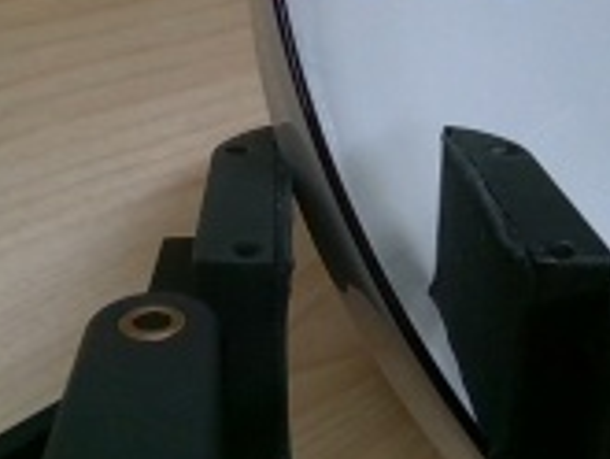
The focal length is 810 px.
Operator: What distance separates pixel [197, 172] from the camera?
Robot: I'd say 19.9 centimeters.
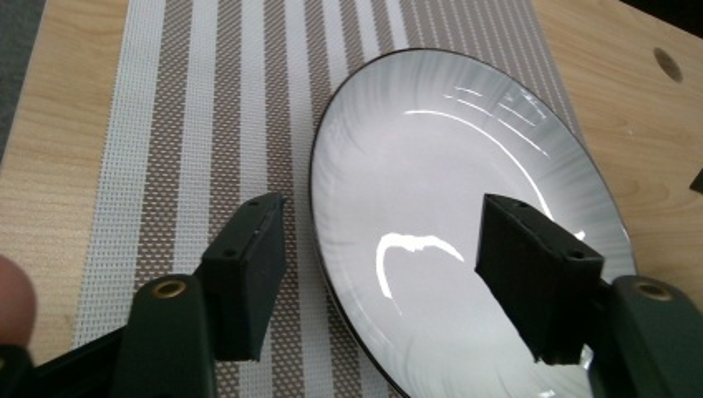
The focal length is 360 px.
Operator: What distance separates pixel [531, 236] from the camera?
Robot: I'd say 7.8 centimeters.
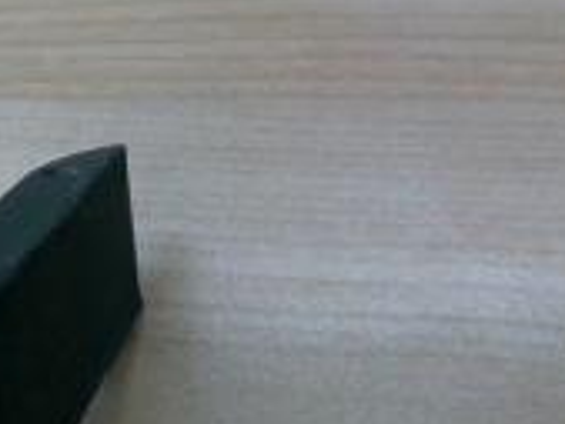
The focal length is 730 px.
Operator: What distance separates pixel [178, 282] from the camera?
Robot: I'd say 10.7 centimeters.
